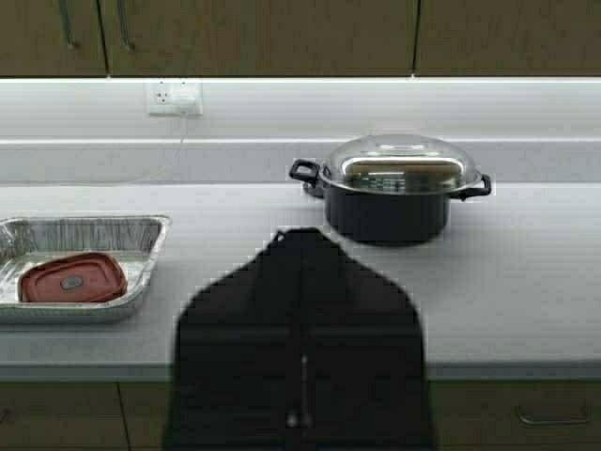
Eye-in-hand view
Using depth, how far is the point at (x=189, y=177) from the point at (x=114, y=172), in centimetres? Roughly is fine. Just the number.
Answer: 16
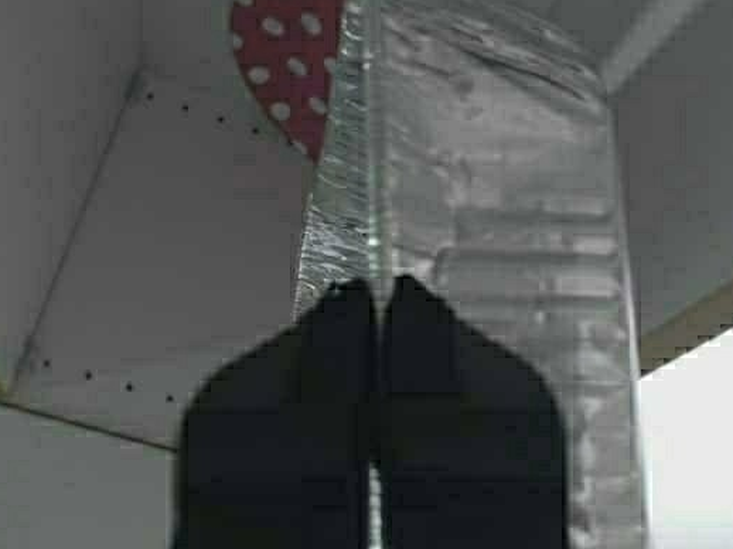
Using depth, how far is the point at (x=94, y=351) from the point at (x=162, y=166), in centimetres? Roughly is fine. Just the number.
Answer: 17
